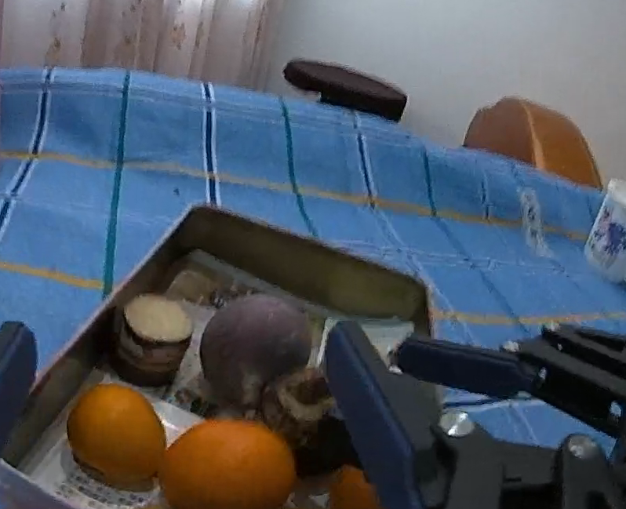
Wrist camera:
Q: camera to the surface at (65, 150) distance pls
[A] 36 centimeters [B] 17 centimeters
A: [A]
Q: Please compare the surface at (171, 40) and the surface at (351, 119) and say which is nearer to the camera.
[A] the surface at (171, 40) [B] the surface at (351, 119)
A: [B]
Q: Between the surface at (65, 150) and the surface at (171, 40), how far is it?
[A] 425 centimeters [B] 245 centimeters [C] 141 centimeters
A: [C]
